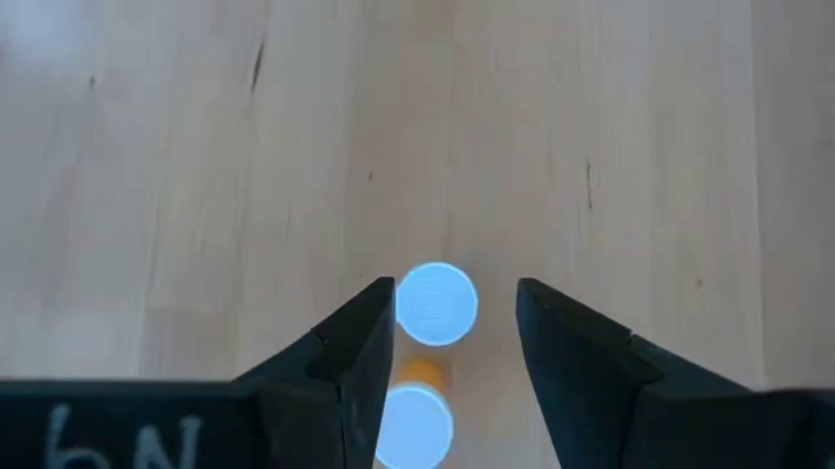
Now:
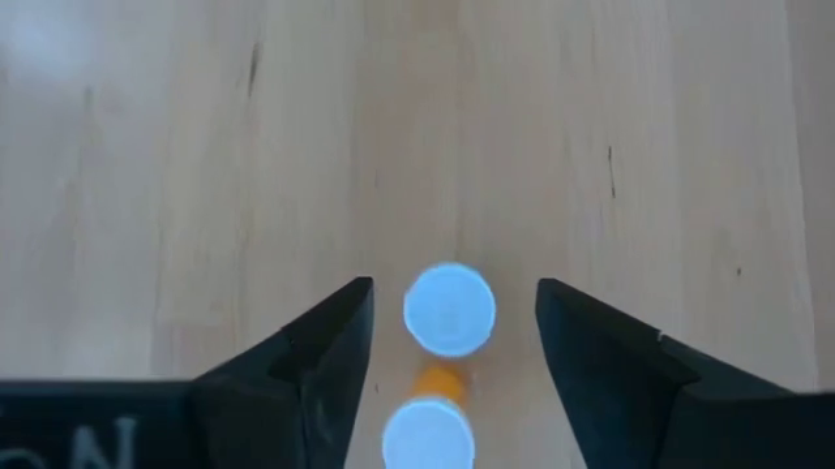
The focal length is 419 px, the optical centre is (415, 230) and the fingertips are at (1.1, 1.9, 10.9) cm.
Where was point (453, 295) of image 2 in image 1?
[439, 290]
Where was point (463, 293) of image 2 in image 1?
[448, 289]
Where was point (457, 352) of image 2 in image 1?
[439, 342]
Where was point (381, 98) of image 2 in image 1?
[378, 101]
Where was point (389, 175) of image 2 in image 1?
[383, 176]
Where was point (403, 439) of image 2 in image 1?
[390, 420]
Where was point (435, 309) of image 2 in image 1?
[421, 303]
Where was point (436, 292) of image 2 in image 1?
[423, 287]
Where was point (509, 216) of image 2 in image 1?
[493, 220]
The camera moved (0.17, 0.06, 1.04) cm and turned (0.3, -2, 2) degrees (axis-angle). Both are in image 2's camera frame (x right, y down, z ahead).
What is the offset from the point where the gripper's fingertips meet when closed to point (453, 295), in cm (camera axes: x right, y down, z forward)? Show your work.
Match in image 1: (439, 290)
Lens distortion: small
Corrected for the turn = (439, 290) rotated by (-0.3, 2, -2) degrees = (456, 291)
Parallax in y = 291 − 295 = -4 px, too small to triangulate
Estimated depth ≈ 11.8 cm
Right of the camera = (x − centre x) × depth ÷ focal length = (453 − 415) × 11.8 ÷ 419 = 1.1 cm
Down from the camera = (y − centre y) × depth ÷ focal length = (295 − 230) × 11.8 ÷ 419 = 1.8 cm
Offset = (right, down, depth) − fingertips = (1.1, 1.8, 11.8) − (1.1, 1.9, 10.9) = (0.0, -0.1, 0.9) cm
If I closed now, would that point be between the fingertips? maybe
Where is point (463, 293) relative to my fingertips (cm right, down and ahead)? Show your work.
Match in image 1: (448, 289)
Lens distortion: small
Corrected for the turn = (448, 289) rotated by (-0.3, 2, -2) degrees = (465, 290)
Parallax in y = 290 − 293 = -3 px, too small to triangulate
Estimated depth ≈ 11.7 cm
Right of the camera = (x − centre x) × depth ÷ focal length = (463 − 415) × 11.7 ÷ 419 = 1.3 cm
Down from the camera = (y − centre y) × depth ÷ focal length = (293 − 230) × 11.7 ÷ 419 = 1.8 cm
Offset = (right, down, depth) − fingertips = (1.3, 1.8, 11.7) − (1.1, 1.9, 10.9) = (0.2, -0.1, 0.8) cm
If I closed now, would that point be between the fingertips? maybe
